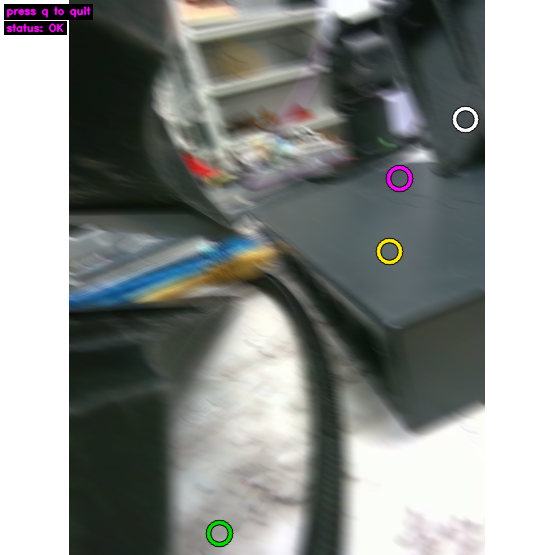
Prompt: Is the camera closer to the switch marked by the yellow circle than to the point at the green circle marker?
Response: nope

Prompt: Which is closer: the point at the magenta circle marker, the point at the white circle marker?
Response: the point at the white circle marker

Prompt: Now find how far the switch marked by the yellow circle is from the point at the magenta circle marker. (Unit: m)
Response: 0.095 m

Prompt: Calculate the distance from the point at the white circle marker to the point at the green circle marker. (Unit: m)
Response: 0.160 m

